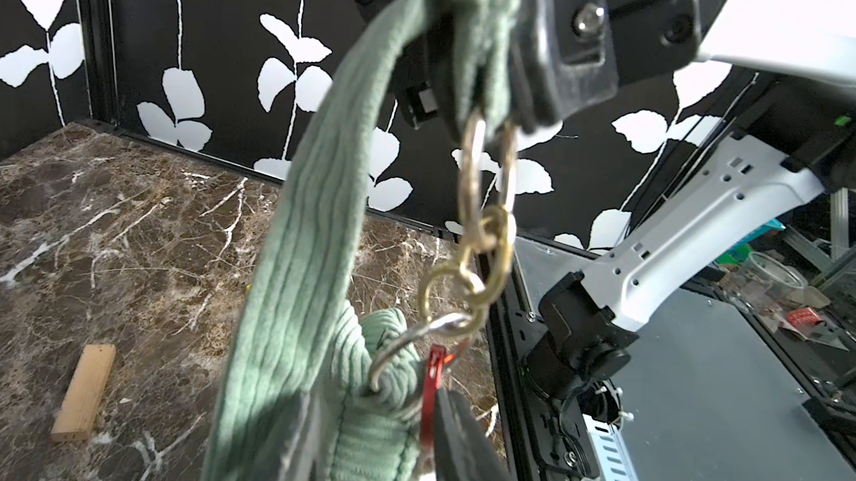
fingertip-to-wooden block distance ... 357 mm
